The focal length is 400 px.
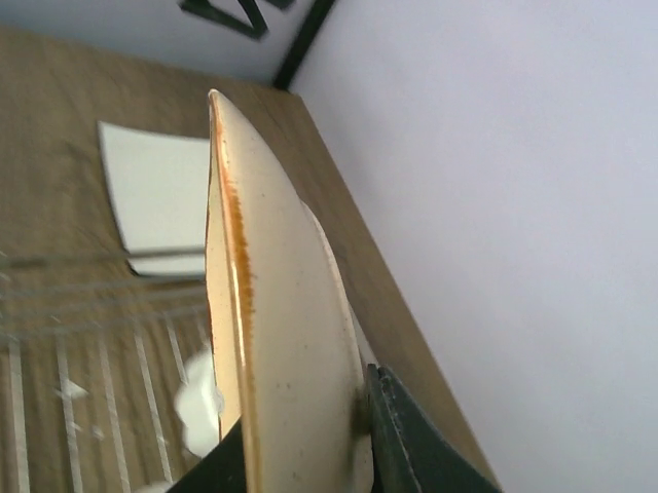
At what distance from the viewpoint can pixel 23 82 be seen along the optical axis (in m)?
0.488

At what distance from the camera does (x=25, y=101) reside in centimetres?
47.5

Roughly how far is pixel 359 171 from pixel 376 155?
4.6 centimetres

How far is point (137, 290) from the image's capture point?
0.417 meters

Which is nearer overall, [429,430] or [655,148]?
[429,430]

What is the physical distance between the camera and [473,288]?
534mm

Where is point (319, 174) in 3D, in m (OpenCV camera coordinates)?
(-0.014, -0.126, 0.699)

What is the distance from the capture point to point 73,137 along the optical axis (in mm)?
481

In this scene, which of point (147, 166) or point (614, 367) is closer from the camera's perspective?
point (614, 367)

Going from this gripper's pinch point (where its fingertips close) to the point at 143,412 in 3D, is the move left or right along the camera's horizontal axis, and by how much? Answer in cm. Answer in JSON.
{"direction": "left", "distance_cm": 16.5}

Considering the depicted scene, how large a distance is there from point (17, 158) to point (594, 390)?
670 mm

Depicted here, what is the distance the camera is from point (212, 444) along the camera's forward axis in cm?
30.9

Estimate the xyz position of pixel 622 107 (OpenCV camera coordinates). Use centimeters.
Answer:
(29.2, -13.8, 39.2)

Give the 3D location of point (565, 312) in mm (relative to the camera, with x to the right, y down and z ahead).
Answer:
(267, 74, 444)

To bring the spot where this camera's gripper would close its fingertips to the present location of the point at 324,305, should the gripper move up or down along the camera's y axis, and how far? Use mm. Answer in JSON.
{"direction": "up", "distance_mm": 23}

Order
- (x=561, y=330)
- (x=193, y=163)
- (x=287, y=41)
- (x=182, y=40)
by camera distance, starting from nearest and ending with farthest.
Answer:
(x=561, y=330) < (x=193, y=163) < (x=182, y=40) < (x=287, y=41)

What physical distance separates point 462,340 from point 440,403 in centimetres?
9.0

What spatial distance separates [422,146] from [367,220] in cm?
15.8

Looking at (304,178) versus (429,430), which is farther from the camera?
(304,178)

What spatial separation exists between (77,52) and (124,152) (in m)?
0.218

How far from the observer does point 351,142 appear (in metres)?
0.706

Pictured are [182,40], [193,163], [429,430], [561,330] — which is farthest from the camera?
[182,40]

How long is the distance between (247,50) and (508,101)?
1.661 feet

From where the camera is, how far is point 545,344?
0.463 meters

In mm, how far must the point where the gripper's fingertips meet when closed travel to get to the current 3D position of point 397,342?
491

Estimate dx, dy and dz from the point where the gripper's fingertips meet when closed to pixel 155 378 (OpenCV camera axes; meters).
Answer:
(-0.163, 0.090, 0.281)

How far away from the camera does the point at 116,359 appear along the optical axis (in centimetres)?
36.8
